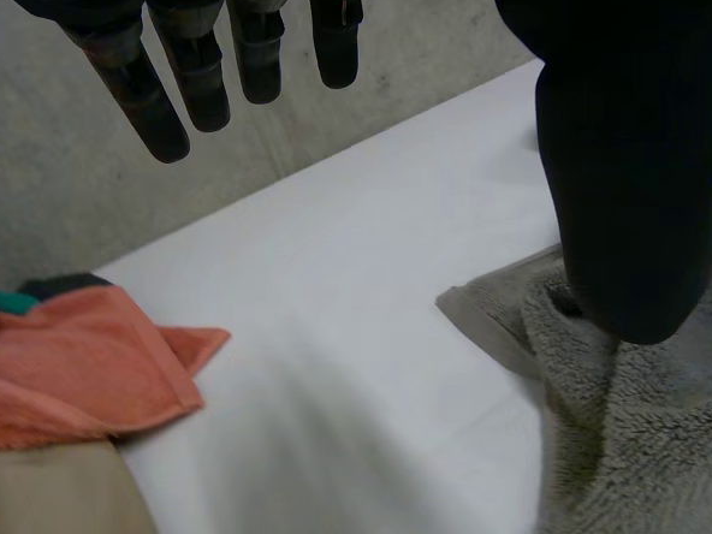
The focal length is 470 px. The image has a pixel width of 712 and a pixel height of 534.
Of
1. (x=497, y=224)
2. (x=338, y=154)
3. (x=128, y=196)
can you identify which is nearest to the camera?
(x=497, y=224)

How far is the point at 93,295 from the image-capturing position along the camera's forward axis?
426mm

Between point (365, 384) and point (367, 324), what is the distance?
60 mm

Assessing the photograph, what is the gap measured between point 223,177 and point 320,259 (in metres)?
0.296

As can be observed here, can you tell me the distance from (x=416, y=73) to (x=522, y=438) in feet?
2.197

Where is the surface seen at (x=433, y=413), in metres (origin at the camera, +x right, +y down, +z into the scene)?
(0.046, 0.088, 0.282)

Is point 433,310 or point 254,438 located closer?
point 254,438

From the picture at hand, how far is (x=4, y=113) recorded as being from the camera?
20.51 inches

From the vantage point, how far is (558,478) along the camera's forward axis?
0.215 m

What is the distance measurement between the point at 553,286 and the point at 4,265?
0.630 meters

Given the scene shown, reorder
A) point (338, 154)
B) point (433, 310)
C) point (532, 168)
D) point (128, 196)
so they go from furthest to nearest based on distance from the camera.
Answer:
point (338, 154), point (128, 196), point (532, 168), point (433, 310)

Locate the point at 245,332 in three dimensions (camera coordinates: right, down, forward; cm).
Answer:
(-9.0, 5.4, 38.6)

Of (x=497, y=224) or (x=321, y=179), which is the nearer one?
(x=497, y=224)

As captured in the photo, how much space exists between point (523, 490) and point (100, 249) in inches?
23.49

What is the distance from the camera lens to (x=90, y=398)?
308 millimetres

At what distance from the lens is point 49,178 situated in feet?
1.862

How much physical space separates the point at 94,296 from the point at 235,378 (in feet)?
0.587

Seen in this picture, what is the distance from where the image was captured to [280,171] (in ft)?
2.355

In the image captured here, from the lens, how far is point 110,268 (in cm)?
61.5

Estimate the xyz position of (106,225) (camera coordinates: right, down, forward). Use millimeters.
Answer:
(-331, -55, 621)

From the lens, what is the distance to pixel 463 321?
333 mm

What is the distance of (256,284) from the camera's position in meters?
0.449
